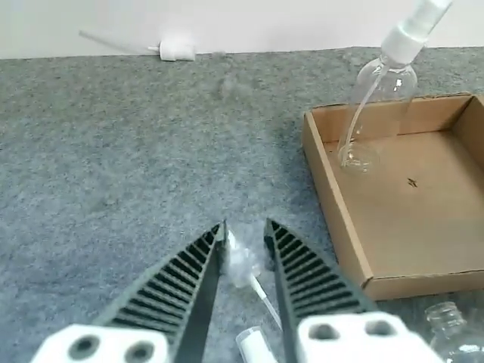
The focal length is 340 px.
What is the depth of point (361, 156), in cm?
30.9
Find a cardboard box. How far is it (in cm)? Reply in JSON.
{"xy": [408, 197], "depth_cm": 28.2}
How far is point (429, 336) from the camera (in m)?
0.218
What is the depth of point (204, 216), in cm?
27.7
